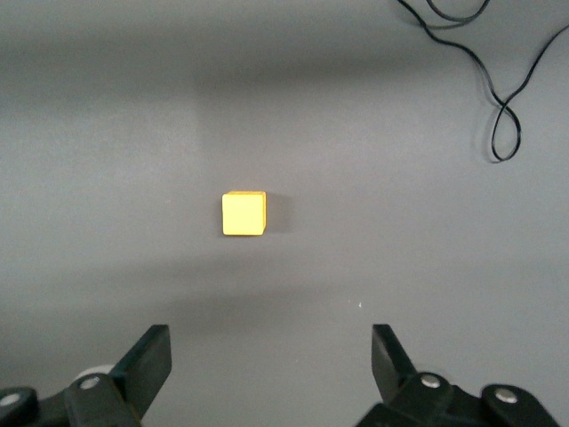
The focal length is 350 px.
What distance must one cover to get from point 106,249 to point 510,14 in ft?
2.055

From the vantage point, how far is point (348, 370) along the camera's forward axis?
51.0 cm

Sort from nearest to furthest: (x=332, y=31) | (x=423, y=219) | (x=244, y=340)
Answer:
(x=332, y=31)
(x=423, y=219)
(x=244, y=340)

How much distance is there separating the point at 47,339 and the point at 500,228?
67.9 centimetres

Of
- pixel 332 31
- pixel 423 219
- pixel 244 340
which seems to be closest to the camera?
pixel 332 31

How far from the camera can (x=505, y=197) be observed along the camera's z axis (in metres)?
0.468

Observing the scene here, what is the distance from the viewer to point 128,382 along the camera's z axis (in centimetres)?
11.5

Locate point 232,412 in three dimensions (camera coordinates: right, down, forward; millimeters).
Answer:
(-83, 303, 524)

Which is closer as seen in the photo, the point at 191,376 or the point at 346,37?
the point at 346,37

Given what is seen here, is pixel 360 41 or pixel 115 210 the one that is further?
pixel 115 210

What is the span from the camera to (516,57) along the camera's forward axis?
442mm

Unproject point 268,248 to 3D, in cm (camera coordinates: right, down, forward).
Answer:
(-2.6, 4.7, 48.5)

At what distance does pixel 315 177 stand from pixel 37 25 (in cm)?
41.6

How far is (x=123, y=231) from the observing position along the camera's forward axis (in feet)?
1.594

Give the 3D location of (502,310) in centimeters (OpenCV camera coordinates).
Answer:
(31.1, 13.7, 49.2)

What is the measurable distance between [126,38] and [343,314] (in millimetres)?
479

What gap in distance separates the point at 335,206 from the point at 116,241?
0.315 metres

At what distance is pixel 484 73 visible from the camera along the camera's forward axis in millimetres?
445

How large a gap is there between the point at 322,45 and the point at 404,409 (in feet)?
1.467

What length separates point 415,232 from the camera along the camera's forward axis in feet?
1.567

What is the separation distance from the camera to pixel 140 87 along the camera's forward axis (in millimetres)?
457

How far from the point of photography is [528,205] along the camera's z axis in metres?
0.469

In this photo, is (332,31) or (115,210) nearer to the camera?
(332,31)
